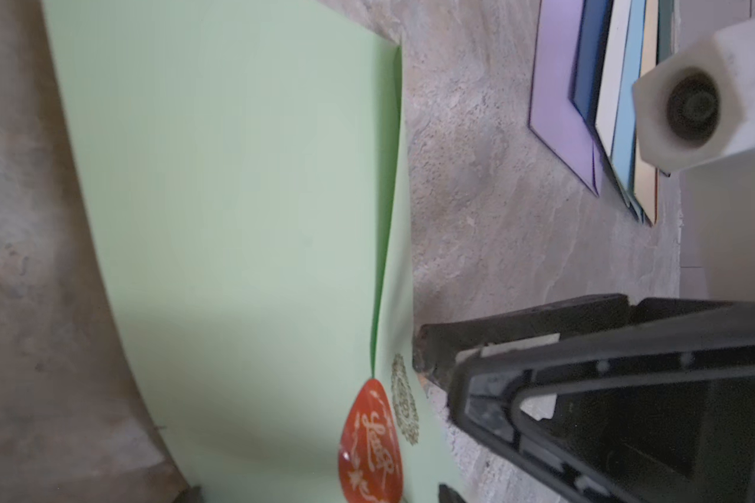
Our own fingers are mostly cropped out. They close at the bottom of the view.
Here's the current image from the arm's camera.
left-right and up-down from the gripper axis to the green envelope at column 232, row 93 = Left: 0.8 inches; up: 3.2 inches
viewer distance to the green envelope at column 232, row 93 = 3.6 inches
